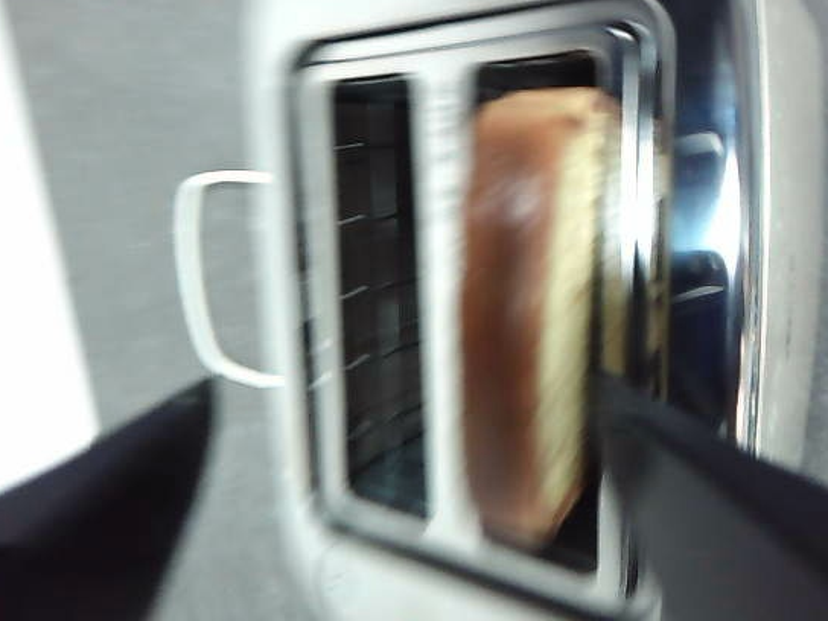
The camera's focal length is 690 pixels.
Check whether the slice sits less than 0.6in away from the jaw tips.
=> no
